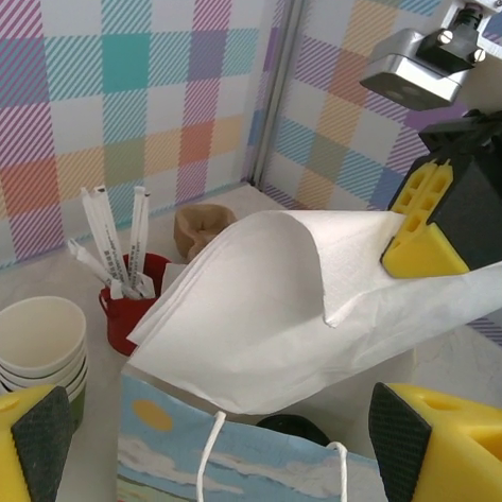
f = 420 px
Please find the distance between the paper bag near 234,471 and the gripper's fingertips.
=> about 8.9 inches
